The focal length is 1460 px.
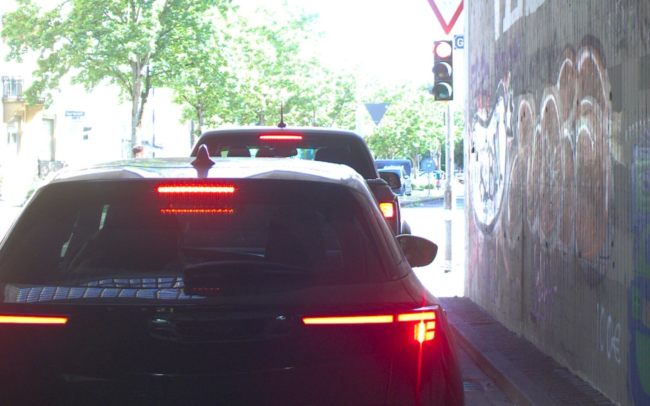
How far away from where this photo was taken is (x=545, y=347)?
37.5 feet

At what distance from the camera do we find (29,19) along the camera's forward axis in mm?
56500

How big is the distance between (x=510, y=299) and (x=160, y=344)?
9273 mm

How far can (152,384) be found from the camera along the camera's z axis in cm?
424

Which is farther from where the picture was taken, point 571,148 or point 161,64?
point 161,64

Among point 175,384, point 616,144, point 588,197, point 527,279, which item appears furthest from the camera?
point 527,279

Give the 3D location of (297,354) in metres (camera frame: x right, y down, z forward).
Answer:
(-0.08, 0.44, 4.32)

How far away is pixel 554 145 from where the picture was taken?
1106 cm

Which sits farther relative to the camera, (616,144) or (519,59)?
(519,59)

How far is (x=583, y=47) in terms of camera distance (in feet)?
32.3

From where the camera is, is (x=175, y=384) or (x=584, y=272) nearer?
(x=175, y=384)

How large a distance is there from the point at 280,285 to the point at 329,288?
0.50 feet

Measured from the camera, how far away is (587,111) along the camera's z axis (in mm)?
9695

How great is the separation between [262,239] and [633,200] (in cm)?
425

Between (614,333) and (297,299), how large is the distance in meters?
4.95

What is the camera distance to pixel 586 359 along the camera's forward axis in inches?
383

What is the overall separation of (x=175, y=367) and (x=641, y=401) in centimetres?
453

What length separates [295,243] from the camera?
4.50 metres

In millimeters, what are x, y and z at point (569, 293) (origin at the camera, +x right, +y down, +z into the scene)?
(1738, 641, 10366)

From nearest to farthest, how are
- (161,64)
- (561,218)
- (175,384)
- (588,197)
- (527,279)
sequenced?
(175,384), (588,197), (561,218), (527,279), (161,64)

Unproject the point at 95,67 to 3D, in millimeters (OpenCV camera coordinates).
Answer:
(-9422, -5536, 59835)

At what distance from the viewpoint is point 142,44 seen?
53.2 metres

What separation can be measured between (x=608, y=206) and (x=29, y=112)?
181ft
